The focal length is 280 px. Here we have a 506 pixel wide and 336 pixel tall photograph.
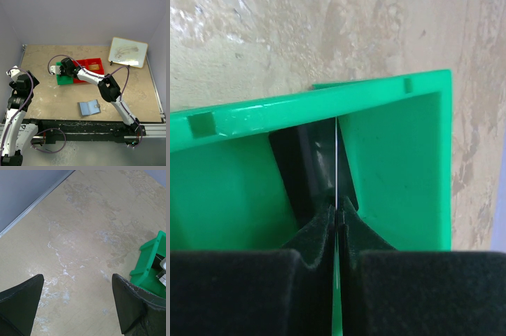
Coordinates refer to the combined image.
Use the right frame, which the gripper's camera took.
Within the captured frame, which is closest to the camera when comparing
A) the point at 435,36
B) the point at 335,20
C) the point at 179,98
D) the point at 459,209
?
the point at 179,98

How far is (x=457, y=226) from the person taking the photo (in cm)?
33.7

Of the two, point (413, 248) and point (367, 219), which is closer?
point (413, 248)

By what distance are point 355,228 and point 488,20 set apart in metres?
0.314

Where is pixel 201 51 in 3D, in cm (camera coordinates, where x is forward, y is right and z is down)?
(14.3, -7.1, -6.1)

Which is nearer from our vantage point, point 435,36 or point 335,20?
point 335,20

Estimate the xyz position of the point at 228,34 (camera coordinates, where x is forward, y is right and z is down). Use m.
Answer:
(0.150, -0.059, -0.073)

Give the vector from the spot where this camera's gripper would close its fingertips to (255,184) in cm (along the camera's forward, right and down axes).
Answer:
(2.2, -5.0, -0.8)

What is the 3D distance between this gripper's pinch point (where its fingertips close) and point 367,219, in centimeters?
8.2

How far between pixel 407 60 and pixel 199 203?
194 mm

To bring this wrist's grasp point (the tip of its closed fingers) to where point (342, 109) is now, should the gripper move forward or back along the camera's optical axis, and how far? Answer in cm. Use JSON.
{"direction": "back", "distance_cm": 4.3}

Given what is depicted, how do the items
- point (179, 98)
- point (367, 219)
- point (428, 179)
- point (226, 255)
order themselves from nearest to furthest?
point (226, 255) < point (179, 98) < point (428, 179) < point (367, 219)

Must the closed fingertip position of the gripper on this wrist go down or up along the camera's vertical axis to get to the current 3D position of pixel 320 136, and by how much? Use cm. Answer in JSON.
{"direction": "up", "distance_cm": 3.7}

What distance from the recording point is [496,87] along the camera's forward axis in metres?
0.334

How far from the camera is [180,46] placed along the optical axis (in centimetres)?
13.7

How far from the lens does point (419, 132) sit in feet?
0.511

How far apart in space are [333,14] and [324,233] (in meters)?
0.156

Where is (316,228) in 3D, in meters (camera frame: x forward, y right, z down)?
(0.096, -0.007, 0.021)

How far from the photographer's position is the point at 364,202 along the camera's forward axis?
219 mm

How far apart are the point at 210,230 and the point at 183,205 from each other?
0.072 feet

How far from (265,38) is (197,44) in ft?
0.125

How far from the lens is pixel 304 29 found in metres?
0.175

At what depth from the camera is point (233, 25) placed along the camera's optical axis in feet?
0.492

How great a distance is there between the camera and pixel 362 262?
3.4cm

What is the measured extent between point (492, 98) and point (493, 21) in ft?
0.281

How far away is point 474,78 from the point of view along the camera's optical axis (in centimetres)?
30.1

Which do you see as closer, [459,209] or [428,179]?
[428,179]
